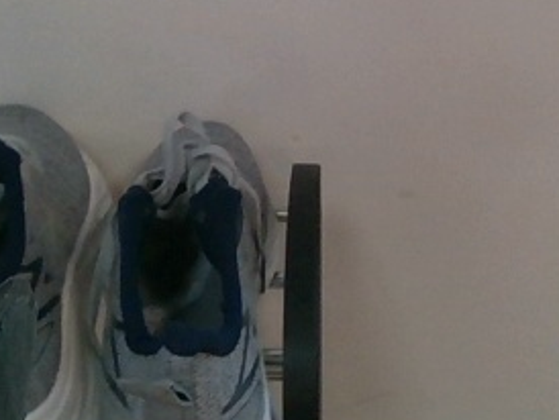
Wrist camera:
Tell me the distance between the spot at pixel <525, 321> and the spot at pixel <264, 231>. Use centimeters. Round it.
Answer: 28
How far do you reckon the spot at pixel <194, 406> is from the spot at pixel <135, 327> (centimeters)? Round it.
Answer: 5
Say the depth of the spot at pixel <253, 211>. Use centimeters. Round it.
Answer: 49
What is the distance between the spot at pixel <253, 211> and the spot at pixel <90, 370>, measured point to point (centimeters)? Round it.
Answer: 13
